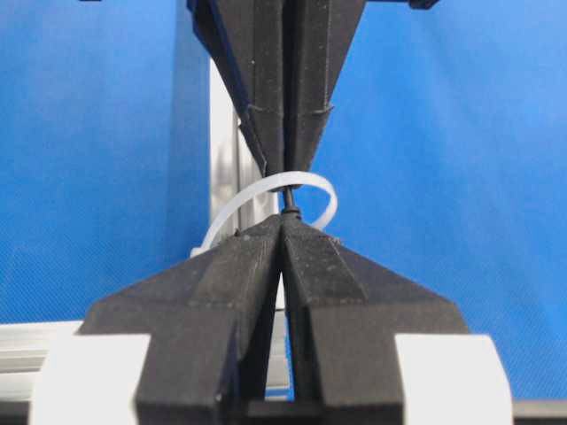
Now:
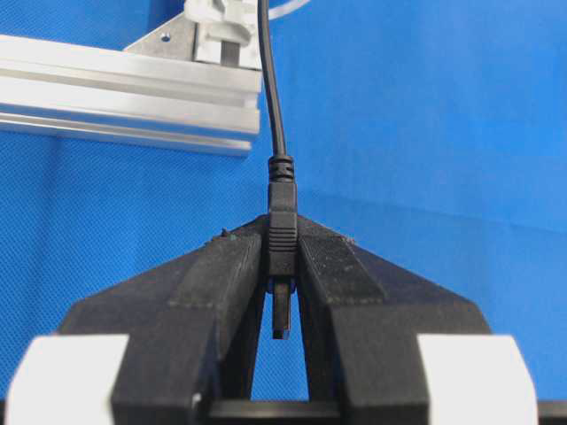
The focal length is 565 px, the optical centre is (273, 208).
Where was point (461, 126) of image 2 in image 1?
[537, 318]
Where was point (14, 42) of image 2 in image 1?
[13, 330]
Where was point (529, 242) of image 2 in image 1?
out of view
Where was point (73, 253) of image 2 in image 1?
out of view
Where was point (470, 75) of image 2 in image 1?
[533, 254]
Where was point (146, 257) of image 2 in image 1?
out of view
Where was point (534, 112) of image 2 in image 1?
out of view
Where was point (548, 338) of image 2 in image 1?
out of view
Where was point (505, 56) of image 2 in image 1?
out of view
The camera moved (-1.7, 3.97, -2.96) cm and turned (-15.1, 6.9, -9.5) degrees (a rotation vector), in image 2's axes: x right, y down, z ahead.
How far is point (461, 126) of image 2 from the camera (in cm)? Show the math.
Match in image 1: (537, 318)
Lens distortion: small
Without the rotation = (537, 318) rotated by (15.1, -6.9, 9.5) degrees = (445, 200)
Parallax in y = 200 - 126 = 74 px
Pixels from centre = 200 - 208 = -8 px
Depth = (focal length * move down - pixels from centre * move ahead) / parallax = (565 * 3.97 - (-8) * (-2.96)) / 74 = (2243.05 - 23.68) / 74 = 2219.37 / 74 = 30.0 cm
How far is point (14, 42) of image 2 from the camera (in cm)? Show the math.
Match in image 1: (13, 330)
Lens distortion: small
Without the rotation = (13, 330) rotated by (15.1, -6.9, 9.5) degrees = (-76, 130)
Parallax in x = -76 - 14 = -90 px
Pixels from centre = -76 - 273 = -349 px
Depth = (focal length * move right - pixels from centre * move ahead) / parallax = (565 * (-1.7) - (-349) * (-2.96)) / (-90) = (-960.5 - 1033.04) / (-90) = -1993.54 / (-90) = 22.2 cm
